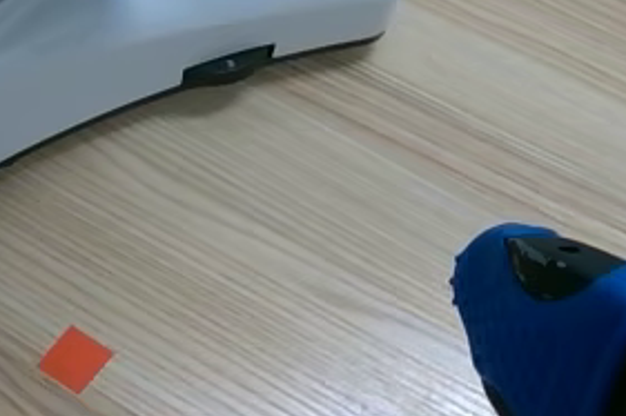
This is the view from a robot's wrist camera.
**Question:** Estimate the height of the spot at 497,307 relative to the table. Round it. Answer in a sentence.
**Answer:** It's 0.20 m up.

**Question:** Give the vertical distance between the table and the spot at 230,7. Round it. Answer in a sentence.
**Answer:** It's 0.05 m up.

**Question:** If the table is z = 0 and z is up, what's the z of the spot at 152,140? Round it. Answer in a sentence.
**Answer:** It's 0.00 m up.

